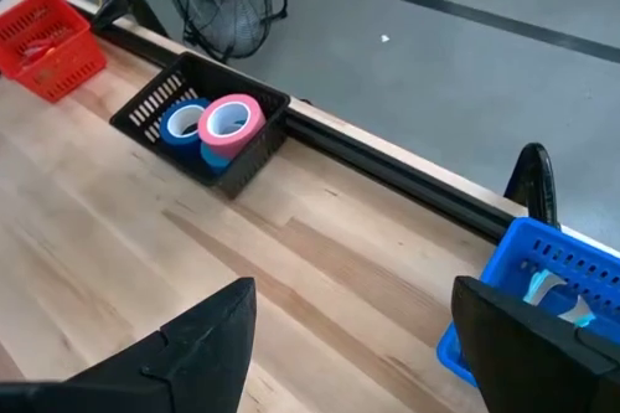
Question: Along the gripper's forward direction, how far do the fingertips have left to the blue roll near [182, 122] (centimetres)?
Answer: 34 cm

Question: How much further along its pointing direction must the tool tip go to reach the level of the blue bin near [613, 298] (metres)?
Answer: 0.13 m

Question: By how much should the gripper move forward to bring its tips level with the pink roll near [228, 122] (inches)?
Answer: 12 in

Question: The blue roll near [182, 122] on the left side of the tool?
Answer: yes

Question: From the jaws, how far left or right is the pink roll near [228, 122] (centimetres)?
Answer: left 10 cm

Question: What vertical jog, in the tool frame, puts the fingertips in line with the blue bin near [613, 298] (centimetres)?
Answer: down 8 cm

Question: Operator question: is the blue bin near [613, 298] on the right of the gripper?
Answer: yes

